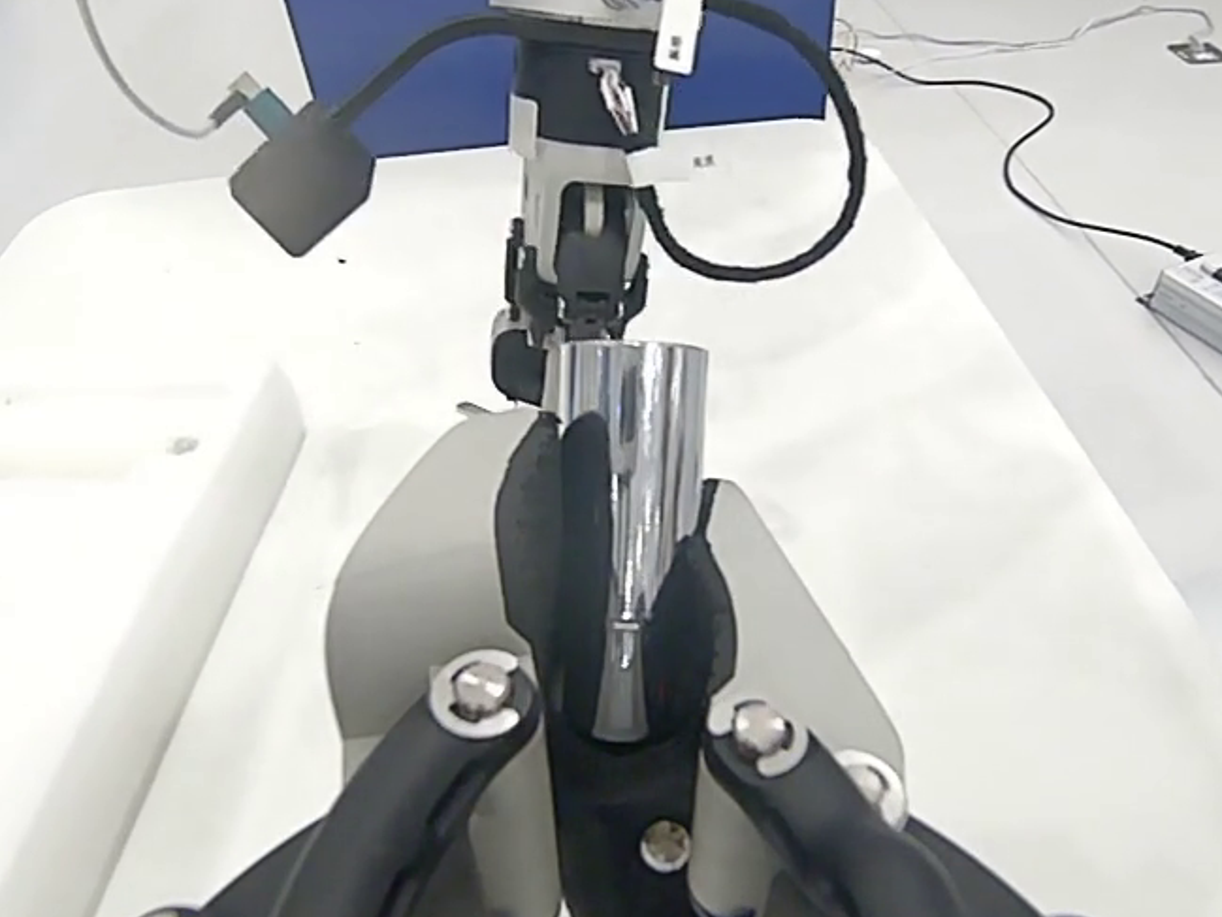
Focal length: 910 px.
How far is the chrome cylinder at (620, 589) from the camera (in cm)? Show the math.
True size: about 5.0 cm
Opposite edges: (615, 740), (629, 341)
Size in pixels = sqrt((629 - 615)^2 + (740 - 341)^2) = 399 px
Distance = focal length * true size / size in pixels = 910 * 5.0 / 399 = 11.4 cm
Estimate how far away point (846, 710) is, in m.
0.10
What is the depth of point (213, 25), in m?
2.72
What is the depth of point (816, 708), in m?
0.10
